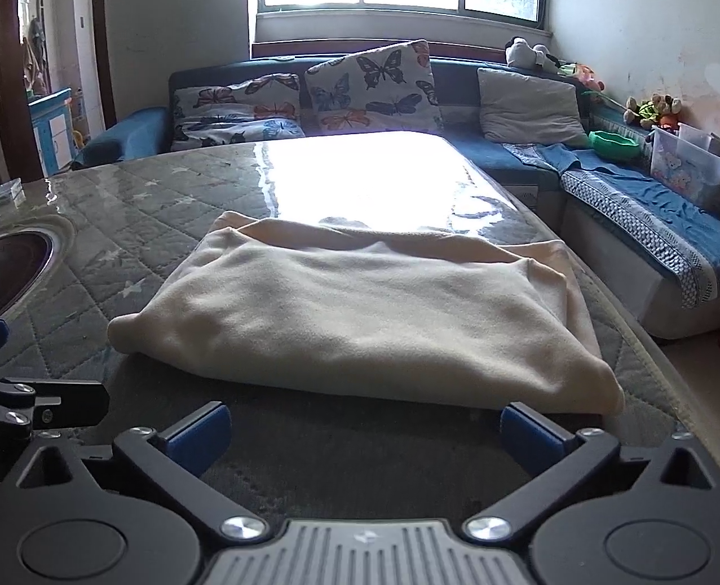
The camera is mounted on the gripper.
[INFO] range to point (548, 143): 1.780m.
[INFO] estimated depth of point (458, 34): 2.295m.
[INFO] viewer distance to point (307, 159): 0.522m.
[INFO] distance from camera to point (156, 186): 0.463m.
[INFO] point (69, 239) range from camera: 0.361m.
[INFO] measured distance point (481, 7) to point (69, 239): 2.912m.
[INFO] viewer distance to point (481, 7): 2.271m.
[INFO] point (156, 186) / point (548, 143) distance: 1.848m.
